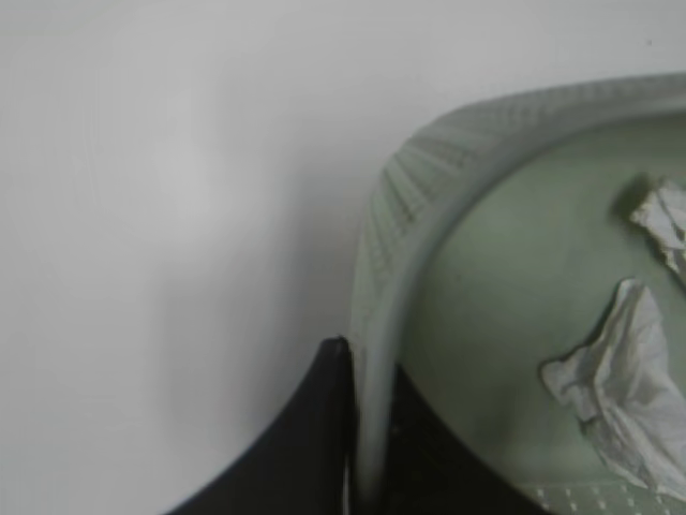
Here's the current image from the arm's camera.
(1) How far off is the basket wall @ (375, 408) from whoever took this picture? (in inches) Tell me briefly.
Solution: Maybe 3.5 in.
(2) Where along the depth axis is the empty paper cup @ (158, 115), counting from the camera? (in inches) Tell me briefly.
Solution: I can't spot any empty paper cup.
(3) the point at (580, 203) further from lens than the point at (312, 427)
Answer yes or no.
Solution: yes
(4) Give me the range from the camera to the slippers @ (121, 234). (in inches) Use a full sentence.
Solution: I'd need a view that shows the slippers, and this one doesn't.
